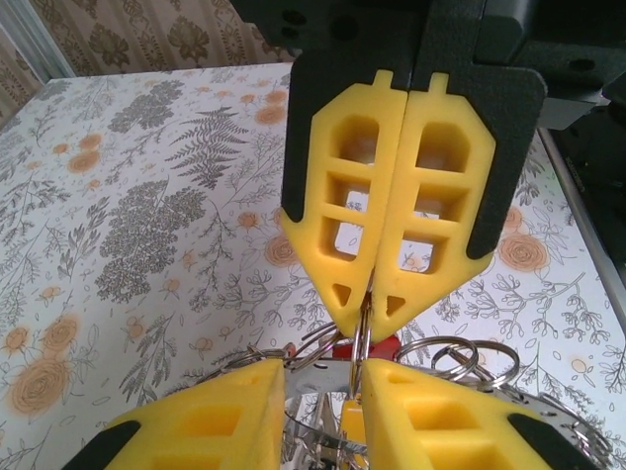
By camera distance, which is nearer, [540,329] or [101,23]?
[540,329]

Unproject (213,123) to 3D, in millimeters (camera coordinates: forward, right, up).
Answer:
(496, -129, 144)

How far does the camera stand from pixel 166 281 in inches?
13.58

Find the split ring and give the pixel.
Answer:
[362,338]

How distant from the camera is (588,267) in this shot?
0.303 meters

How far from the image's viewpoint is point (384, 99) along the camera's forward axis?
84 millimetres

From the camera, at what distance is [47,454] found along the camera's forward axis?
0.867 feet

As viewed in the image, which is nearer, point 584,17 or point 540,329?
point 584,17

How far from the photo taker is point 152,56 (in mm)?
648

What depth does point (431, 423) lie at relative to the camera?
0.072 meters

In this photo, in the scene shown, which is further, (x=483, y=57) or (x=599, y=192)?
(x=599, y=192)

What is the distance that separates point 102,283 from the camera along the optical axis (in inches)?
13.86

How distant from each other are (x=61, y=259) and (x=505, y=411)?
419 mm

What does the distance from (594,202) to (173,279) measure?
0.381m

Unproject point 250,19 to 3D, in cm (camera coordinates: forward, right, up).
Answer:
(10.1, -1.6, 5.7)

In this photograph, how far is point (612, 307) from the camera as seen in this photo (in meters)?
0.281

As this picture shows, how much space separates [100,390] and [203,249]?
5.49 inches

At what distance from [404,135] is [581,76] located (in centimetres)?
5.9
